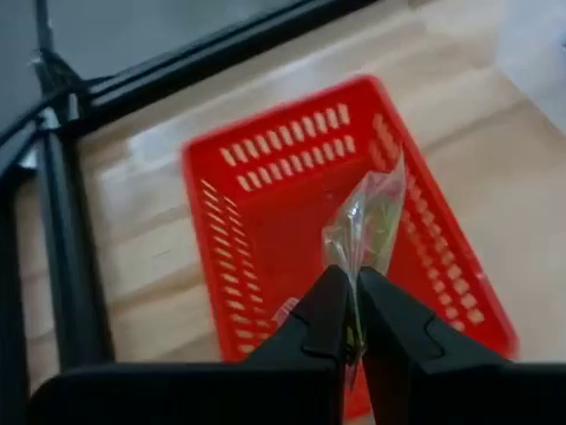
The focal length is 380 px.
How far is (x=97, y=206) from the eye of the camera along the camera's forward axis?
11.04 inches

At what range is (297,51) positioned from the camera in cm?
29.6

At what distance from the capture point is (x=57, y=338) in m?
0.228

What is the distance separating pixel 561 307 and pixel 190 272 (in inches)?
8.30

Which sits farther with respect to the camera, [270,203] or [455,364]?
[270,203]

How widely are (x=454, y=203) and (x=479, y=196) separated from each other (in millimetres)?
15

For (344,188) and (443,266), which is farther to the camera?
(344,188)

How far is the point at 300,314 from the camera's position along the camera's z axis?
75 millimetres

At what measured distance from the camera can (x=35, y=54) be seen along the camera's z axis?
0.302 m

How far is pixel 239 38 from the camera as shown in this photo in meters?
0.292

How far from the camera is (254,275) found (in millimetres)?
224

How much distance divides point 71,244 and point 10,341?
0.064 metres

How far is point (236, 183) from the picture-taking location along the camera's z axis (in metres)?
0.235

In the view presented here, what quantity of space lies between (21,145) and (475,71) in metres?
0.323

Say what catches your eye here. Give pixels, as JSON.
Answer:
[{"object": "small clear-wrapped green-and-red candy", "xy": [367, 224]}]

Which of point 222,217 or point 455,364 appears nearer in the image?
point 455,364

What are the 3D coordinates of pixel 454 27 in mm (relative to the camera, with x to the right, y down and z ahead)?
(127, -136, 272)

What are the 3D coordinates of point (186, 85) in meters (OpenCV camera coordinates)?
(-0.074, -0.098, 0.304)
